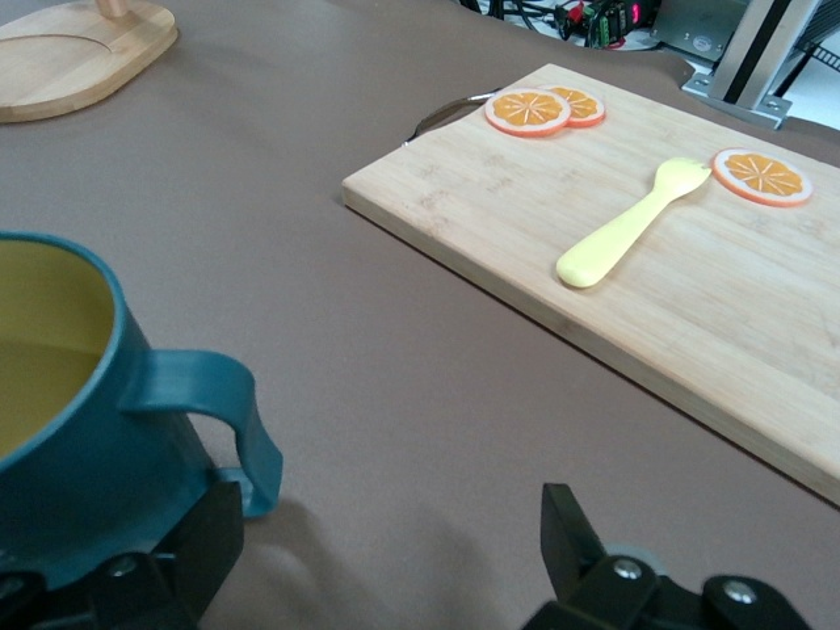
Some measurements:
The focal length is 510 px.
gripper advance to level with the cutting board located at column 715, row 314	8.3 cm.
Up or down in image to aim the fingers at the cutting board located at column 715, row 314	Up.
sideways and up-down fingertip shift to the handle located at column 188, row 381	4.7 cm left / 5.1 cm up.
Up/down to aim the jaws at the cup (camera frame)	Up.
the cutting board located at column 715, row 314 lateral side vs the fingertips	Right.
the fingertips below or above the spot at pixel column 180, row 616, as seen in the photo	Above.
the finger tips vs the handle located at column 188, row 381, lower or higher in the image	Lower.
